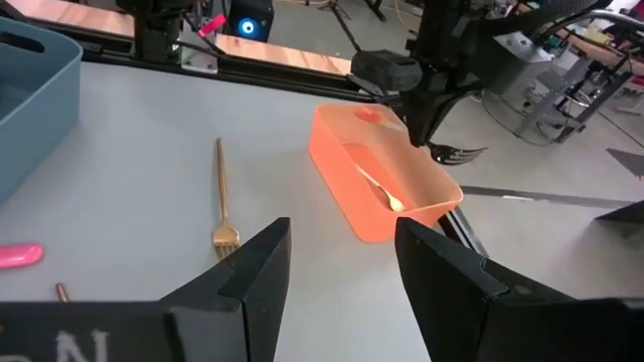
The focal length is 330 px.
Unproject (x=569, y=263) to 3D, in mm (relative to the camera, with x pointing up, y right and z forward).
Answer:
(-499, 1428, 1853)

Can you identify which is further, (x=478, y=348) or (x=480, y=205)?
(x=480, y=205)

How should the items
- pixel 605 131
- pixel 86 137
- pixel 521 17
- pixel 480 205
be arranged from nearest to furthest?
pixel 521 17 < pixel 86 137 < pixel 480 205 < pixel 605 131

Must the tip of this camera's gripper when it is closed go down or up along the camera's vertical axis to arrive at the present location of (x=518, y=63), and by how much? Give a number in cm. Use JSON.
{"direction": "up", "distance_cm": 10.3}

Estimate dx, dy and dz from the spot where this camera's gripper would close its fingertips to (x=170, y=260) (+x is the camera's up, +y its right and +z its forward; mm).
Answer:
(-55, -141, 176)

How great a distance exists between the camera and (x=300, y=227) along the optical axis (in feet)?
1.169

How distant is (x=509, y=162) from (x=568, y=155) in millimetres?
891

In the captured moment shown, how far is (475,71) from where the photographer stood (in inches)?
10.68

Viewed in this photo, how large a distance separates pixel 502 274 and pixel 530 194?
102.56 inches

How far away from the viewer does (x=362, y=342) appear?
0.289m

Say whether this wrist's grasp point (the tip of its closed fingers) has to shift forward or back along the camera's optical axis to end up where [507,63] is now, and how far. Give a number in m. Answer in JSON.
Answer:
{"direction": "forward", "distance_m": 0.138}

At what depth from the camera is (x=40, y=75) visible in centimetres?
34.7

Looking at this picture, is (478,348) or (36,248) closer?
(478,348)

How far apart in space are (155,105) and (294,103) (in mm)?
202

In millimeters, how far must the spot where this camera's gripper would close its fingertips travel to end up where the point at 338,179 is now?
282

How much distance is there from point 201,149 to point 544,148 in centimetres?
326.3

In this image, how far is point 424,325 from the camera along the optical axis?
8.6 centimetres

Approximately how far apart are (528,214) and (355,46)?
80.16 inches

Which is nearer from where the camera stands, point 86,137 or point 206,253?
point 206,253

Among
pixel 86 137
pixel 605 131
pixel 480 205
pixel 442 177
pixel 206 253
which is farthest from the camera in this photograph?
pixel 605 131

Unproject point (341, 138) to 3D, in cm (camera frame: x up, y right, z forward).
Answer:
(5.6, 3.1, 47.4)

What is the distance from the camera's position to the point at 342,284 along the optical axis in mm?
323

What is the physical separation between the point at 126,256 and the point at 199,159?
13.8cm

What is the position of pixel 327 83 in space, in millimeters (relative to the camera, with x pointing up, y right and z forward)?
(167, 14, 588)

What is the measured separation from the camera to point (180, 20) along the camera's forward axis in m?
0.445

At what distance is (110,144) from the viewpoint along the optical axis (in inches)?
13.83

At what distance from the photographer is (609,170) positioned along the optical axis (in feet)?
9.682
